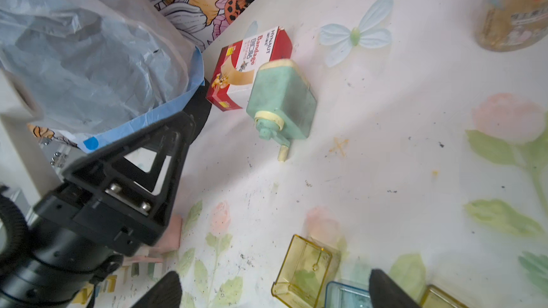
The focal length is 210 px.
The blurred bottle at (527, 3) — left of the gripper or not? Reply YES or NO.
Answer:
NO
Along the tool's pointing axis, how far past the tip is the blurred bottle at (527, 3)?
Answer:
approximately 13.1 cm
